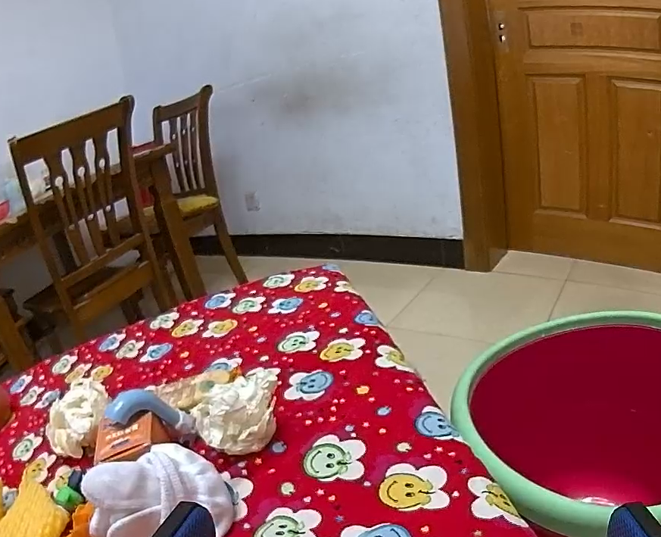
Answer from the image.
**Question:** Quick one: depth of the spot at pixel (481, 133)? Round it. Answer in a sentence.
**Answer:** The camera is 1.6 metres from the spot at pixel (481, 133).

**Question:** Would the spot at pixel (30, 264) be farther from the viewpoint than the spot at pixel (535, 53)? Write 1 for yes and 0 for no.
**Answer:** 1

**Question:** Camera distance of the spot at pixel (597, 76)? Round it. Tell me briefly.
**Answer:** Estimated at 1.4 metres.

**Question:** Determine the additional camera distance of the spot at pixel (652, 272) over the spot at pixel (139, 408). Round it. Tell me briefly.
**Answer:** About 1.2 metres.

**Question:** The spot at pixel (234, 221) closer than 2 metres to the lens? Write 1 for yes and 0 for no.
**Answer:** 0

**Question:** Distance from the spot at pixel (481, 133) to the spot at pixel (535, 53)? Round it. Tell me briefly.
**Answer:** approx 0.4 metres

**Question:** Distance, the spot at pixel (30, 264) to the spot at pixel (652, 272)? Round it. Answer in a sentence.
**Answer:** It's about 2.8 metres.

